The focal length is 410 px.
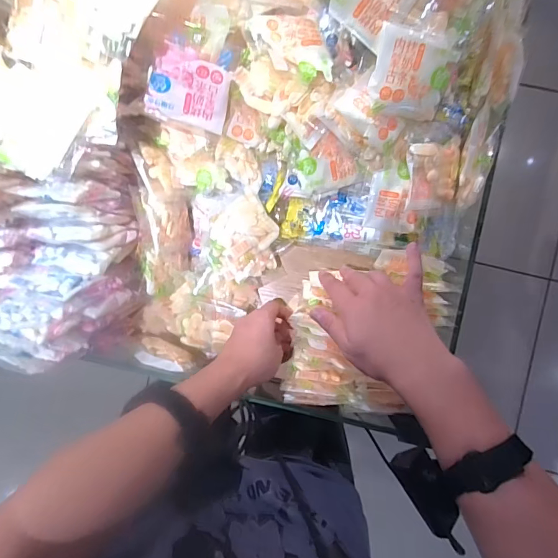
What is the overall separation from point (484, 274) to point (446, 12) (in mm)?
1108

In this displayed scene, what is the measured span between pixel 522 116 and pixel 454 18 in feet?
3.96

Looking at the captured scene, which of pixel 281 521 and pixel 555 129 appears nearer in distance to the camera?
pixel 281 521

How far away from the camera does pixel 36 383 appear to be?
1.56 meters

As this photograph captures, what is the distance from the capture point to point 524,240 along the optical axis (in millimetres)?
1423

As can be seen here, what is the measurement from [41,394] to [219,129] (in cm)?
152.6

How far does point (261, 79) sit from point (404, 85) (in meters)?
0.15

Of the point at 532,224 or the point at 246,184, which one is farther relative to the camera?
the point at 532,224

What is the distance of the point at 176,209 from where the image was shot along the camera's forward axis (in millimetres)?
520

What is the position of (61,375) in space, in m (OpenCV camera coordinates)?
(-0.846, 0.375, 1.606)

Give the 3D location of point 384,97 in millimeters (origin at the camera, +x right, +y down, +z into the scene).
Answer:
(109, -187, 426)

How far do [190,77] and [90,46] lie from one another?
0.302 ft

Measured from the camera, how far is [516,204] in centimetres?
144.8

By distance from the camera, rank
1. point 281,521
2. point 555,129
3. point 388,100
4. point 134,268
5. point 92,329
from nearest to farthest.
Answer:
1. point 281,521
2. point 388,100
3. point 92,329
4. point 134,268
5. point 555,129

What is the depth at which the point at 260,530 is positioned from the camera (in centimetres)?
38.1

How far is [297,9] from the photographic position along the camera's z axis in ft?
1.37

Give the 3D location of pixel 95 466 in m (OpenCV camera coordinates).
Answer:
(-0.139, 0.142, 0.314)

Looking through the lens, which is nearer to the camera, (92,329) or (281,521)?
(281,521)

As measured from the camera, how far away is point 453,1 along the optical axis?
0.40 metres

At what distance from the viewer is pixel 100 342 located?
0.51m

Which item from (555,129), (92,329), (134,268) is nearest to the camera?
(92,329)

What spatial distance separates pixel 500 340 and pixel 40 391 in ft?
5.48

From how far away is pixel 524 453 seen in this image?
33.3cm
